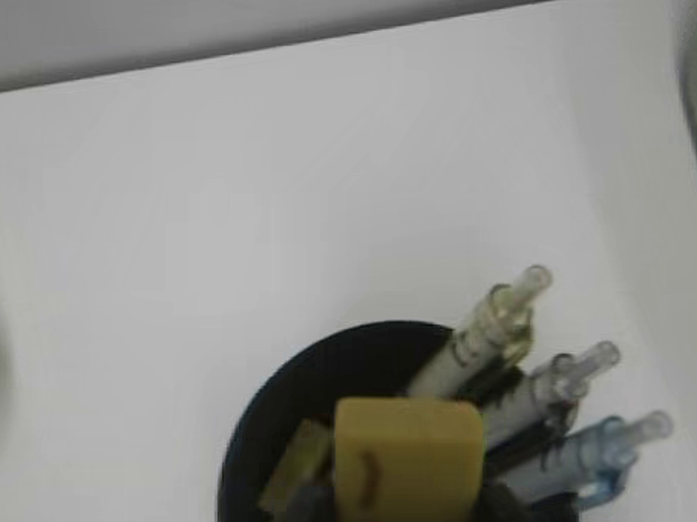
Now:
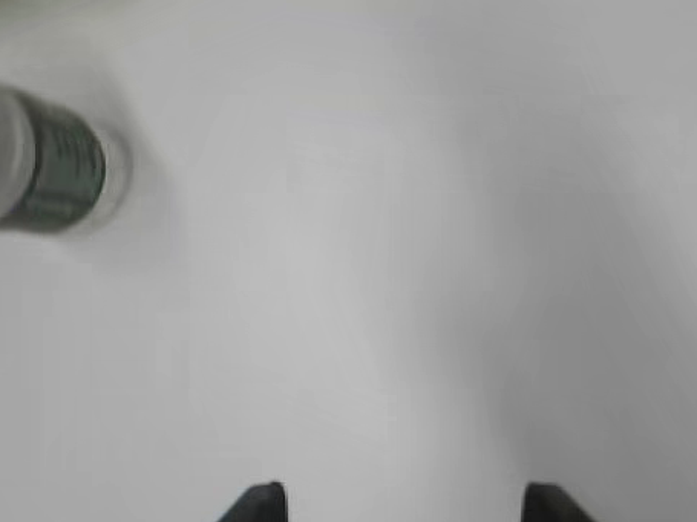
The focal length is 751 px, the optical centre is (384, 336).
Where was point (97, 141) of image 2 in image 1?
out of view
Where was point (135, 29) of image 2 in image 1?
out of view
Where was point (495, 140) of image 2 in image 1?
out of view
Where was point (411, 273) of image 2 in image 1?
out of view
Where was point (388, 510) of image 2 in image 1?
out of view
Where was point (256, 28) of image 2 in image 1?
out of view
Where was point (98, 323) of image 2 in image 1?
out of view
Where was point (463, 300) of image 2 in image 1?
out of view
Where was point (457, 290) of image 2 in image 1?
out of view
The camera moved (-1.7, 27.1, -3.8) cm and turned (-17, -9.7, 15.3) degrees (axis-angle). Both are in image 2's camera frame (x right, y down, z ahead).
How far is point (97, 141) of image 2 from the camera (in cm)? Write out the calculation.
Same point in image 1: out of view, so can't triangulate
Estimated depth ≈ 31.0 cm
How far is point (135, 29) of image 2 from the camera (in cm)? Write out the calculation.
Same point in image 1: out of view, so can't triangulate
Estimated depth ≈ 33.4 cm
